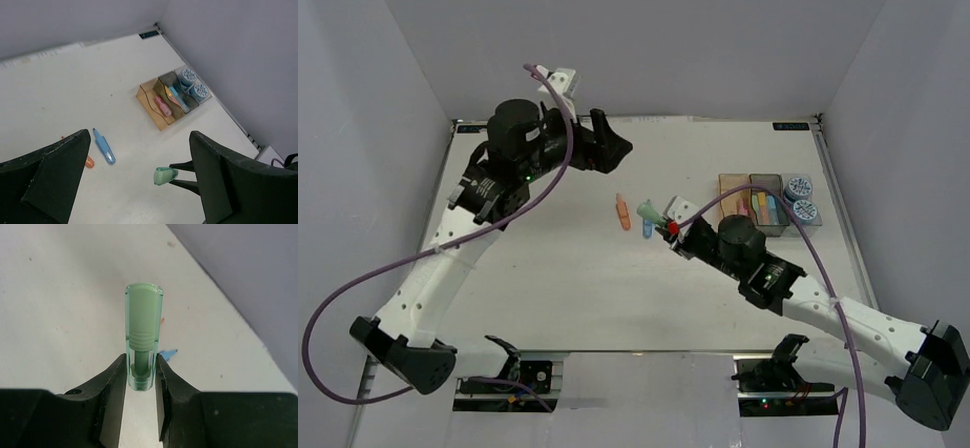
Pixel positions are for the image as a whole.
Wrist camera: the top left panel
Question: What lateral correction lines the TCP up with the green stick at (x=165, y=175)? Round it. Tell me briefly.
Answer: My estimate is 4 cm to the right.

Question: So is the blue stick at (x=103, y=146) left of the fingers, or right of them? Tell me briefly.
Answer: Going by the photo, left.

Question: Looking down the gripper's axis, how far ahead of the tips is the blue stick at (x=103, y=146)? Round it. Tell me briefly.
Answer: Still 17 cm.

